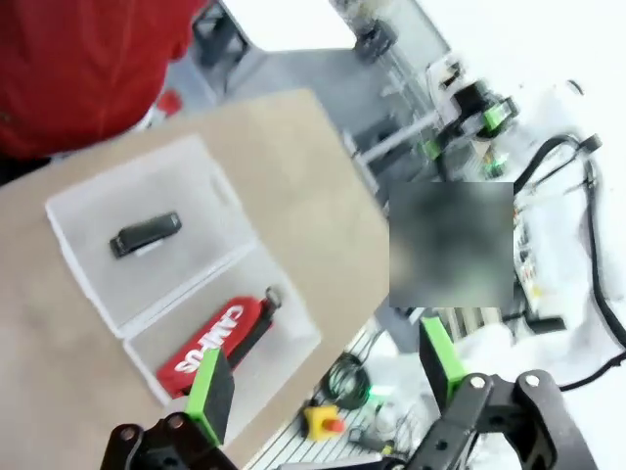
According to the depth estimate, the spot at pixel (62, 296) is 0.42 m from the camera.
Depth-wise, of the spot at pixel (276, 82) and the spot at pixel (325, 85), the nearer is the spot at pixel (276, 82).
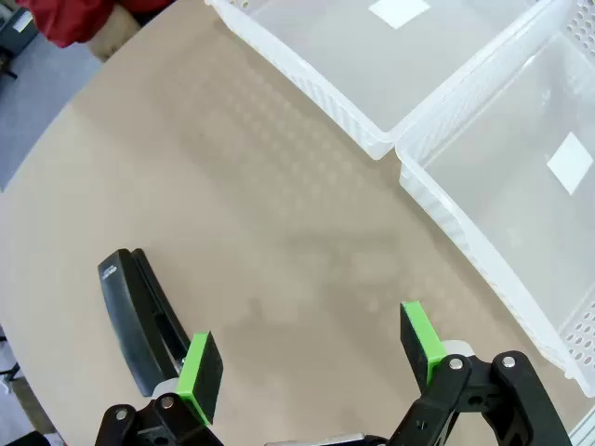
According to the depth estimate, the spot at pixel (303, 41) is 0.26 m from the camera.
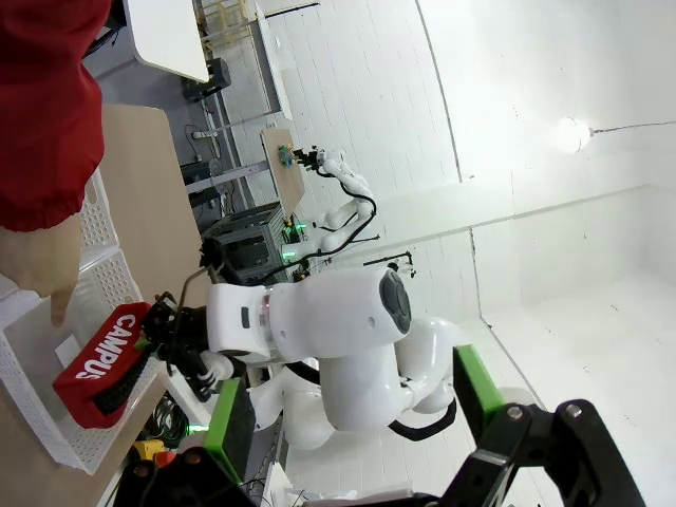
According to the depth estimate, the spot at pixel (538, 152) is 4.26 m from the camera.
